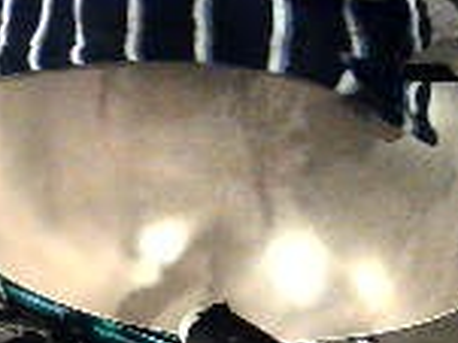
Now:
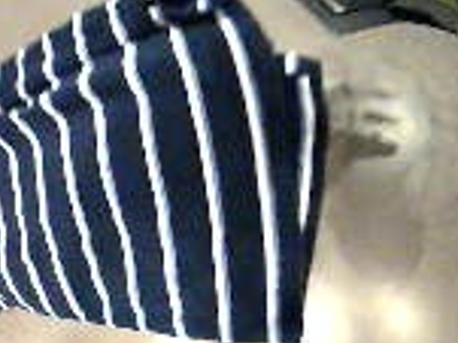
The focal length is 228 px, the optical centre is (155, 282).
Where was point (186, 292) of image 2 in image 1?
moved
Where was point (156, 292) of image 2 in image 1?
moved
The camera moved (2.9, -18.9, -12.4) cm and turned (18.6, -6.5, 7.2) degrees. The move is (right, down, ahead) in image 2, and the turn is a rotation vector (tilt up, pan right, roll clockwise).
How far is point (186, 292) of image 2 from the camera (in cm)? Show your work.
Same point in image 1: it moved, so can't triangulate
Depth by eye ≈ 13.3 cm
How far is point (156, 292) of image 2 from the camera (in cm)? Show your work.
Same point in image 1: it moved, so can't triangulate
Depth by eye ≈ 14.1 cm
